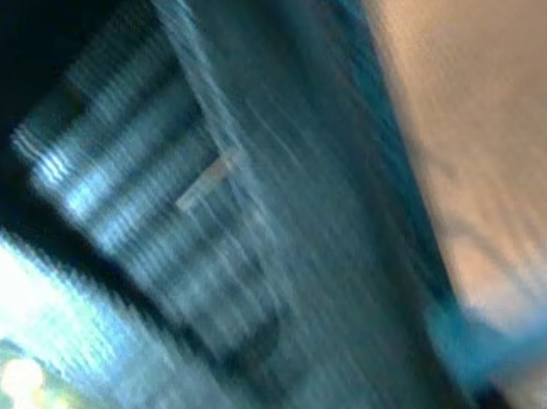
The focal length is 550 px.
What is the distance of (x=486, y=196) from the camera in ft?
1.014

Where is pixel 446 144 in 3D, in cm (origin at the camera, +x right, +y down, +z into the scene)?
(11.6, -4.0, 35.7)

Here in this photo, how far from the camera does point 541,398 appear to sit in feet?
0.767

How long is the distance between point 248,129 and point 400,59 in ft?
1.448

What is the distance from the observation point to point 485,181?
31.5 centimetres

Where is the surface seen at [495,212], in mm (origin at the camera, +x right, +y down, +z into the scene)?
(125, 5, 298)

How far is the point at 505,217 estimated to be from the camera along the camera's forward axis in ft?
0.953

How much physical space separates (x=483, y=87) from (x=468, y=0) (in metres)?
0.100

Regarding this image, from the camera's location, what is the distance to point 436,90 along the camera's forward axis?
1.292 feet

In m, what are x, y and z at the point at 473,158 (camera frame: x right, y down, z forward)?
(0.125, -0.029, 0.331)

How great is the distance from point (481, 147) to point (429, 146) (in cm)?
4.8

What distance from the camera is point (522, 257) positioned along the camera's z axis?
0.271m

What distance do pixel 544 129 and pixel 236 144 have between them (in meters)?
0.299

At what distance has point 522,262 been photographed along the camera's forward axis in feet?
0.884

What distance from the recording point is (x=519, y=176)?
29.4 centimetres

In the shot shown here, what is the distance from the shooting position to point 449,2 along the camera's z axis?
0.429m
